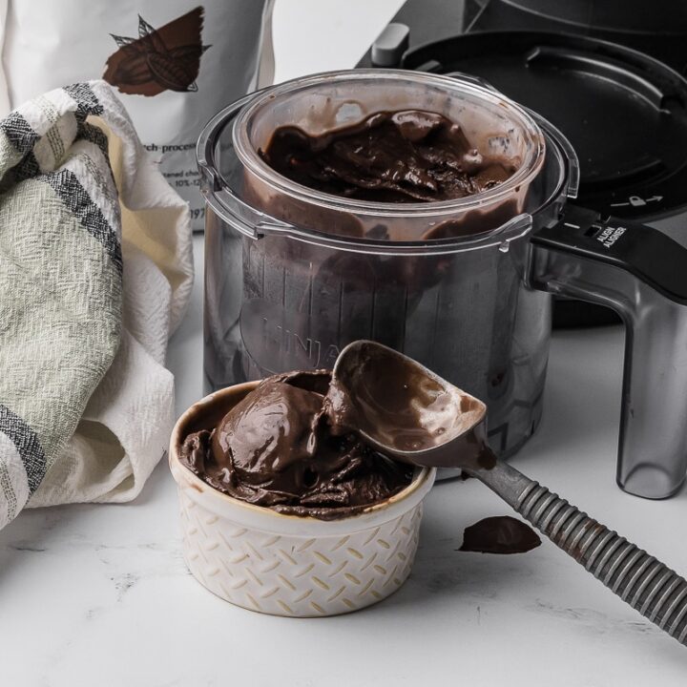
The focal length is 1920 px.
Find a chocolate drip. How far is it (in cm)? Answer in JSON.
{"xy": [500, 536], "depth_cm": 70.7}
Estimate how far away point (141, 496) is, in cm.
72.3
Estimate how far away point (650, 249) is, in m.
0.695
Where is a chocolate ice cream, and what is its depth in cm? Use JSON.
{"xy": [387, 159], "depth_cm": 75.9}
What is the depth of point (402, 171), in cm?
75.6
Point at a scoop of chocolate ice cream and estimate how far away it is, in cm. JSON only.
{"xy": [292, 453], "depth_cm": 65.5}
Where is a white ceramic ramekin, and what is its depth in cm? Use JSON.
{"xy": [291, 542], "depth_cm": 64.6}
